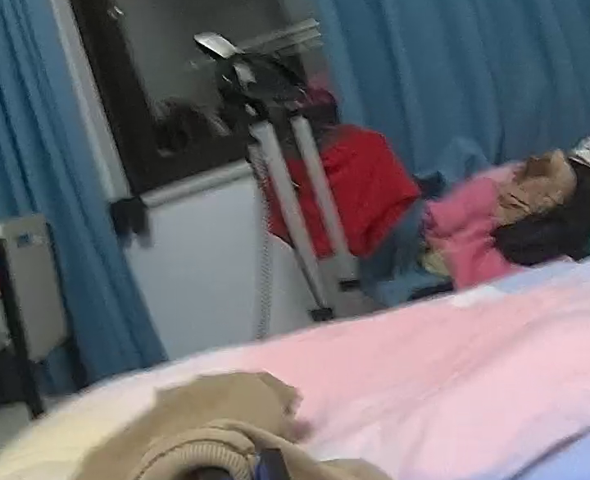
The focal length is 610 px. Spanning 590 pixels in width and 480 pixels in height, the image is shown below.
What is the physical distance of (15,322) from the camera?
1.262m

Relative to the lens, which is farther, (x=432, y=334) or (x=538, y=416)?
(x=432, y=334)

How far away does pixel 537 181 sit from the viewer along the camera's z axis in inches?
50.44

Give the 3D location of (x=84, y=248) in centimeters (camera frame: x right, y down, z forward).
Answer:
(-61.5, 1.5, 171.9)

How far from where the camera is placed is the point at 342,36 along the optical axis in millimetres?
1537

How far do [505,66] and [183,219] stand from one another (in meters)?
1.019

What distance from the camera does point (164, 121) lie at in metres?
1.924

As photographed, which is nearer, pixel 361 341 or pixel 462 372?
pixel 462 372

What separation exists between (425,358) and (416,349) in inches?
0.97

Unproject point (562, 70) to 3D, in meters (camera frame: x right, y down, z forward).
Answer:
(0.725, -0.471, 1.499)

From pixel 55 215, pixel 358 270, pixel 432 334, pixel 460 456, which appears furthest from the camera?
pixel 55 215

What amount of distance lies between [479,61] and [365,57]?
11.82 inches

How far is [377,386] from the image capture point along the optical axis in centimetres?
50.8

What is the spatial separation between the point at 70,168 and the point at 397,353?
140.1 cm

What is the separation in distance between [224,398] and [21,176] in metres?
1.646

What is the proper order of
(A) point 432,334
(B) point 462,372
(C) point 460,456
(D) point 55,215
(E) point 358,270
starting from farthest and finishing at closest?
(D) point 55,215 > (E) point 358,270 > (A) point 432,334 > (B) point 462,372 > (C) point 460,456

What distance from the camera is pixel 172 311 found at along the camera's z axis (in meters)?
1.832

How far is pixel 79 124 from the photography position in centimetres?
172.0

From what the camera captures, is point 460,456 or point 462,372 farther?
point 462,372

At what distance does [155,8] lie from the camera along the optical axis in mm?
1870

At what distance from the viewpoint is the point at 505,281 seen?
0.618 metres

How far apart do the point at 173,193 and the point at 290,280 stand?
1.422 ft

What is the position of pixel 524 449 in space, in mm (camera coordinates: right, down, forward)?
(149, 128, 351)
